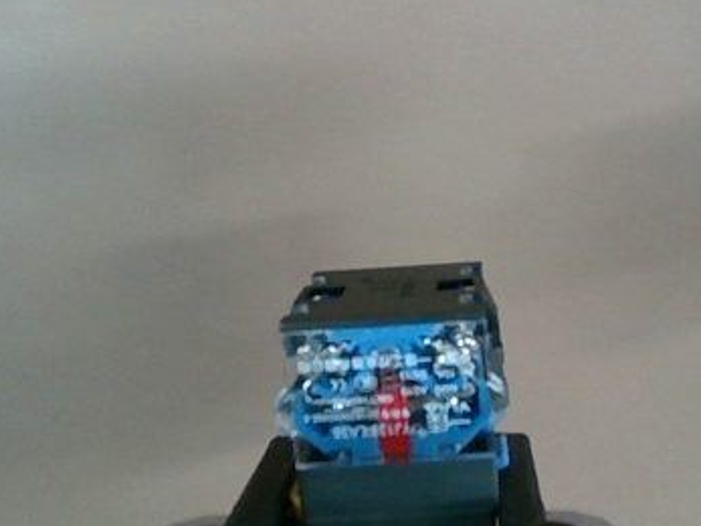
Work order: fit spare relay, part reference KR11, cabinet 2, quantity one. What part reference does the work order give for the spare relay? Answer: KR11
Please determine how far apart the point at (394,387) and the spot at (190,219) are. Answer: About 158 mm
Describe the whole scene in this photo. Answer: A dark gripper holds a boxy part with a clear casing, a blue printed face and a red strip down its middle. The ends of the part are dark grey or black. Behind it is a plain, blurry grey-beige surface with soft shadows.
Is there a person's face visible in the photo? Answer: No, there is no face in view.
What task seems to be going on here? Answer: The gripper seems to be holding or moving a small boxy part that looks like an electrical component.
